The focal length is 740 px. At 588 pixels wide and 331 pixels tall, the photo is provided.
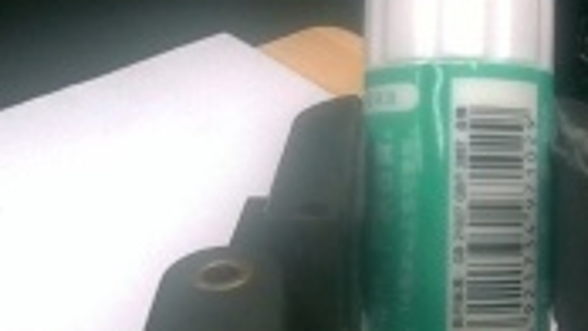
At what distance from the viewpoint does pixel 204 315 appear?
6.7 centimetres

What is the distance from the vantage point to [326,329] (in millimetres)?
76

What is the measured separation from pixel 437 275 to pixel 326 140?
0.072ft

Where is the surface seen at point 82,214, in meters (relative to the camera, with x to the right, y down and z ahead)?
(-0.102, 0.024, 0.381)

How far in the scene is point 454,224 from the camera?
8.2 cm

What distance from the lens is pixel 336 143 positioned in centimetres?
9.1

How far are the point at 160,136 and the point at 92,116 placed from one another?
0.158 feet

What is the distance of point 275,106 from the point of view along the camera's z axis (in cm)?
45.9

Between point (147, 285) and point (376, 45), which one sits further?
point (147, 285)

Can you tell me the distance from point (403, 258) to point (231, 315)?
2.6 cm

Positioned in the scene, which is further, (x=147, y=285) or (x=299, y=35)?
(x=299, y=35)

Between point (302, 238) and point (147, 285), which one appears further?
point (147, 285)

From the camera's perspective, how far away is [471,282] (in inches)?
3.23

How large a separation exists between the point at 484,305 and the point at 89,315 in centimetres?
27.1

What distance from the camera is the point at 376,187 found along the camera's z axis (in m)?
0.089

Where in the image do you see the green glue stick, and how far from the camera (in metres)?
(457, 241), 0.082 metres

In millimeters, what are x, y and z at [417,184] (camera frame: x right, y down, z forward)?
(14, 2, 84)

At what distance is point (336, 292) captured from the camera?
2.96 inches
